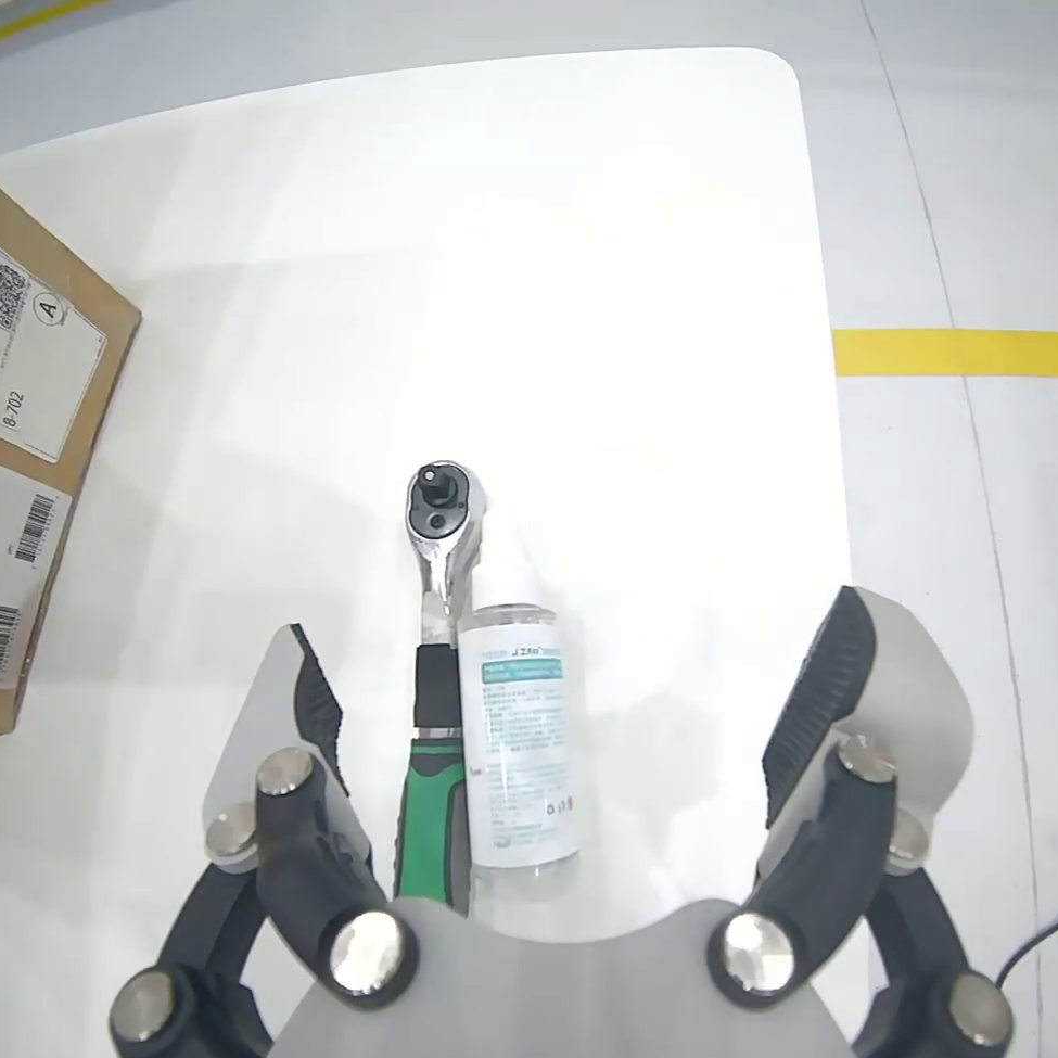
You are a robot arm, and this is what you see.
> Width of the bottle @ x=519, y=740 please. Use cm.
About 3.6 cm.
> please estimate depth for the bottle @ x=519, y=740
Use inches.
About 7.3 in from the camera.
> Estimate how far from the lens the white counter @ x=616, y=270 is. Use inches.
About 10.6 in from the camera.
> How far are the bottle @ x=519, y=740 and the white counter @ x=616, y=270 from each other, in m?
The distance is about 0.232 m.
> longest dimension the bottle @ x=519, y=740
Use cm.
I'd put the bottle @ x=519, y=740 at 15.9 cm.
